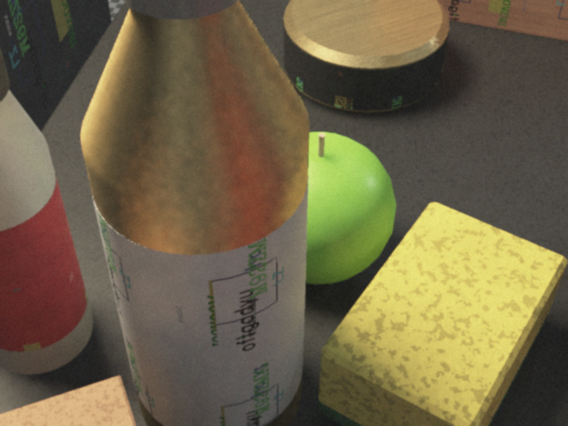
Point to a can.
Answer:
(365, 51)

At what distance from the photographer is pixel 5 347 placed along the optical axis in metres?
0.313

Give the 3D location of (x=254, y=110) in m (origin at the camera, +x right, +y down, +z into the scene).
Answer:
(-0.007, -0.025, 0.207)

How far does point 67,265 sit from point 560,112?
26.5 centimetres

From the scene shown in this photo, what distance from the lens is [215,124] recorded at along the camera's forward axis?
0.203 meters

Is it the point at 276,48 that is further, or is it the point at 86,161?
the point at 276,48

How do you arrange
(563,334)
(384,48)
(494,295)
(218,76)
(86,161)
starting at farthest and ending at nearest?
(384,48) > (563,334) > (494,295) > (86,161) > (218,76)

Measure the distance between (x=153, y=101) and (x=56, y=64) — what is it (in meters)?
0.754

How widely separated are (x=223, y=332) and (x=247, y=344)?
12mm

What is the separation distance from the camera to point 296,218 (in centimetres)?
23.6

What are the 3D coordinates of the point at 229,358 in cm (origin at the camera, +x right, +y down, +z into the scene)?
(-1.6, 4.4, 25.6)

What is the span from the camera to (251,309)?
0.243m

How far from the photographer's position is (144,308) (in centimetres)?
24.5

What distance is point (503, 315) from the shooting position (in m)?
0.296

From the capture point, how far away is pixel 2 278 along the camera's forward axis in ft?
0.932

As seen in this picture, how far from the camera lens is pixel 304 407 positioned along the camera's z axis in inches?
12.39

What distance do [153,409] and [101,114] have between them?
12.0 cm

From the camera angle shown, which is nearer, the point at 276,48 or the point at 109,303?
the point at 109,303
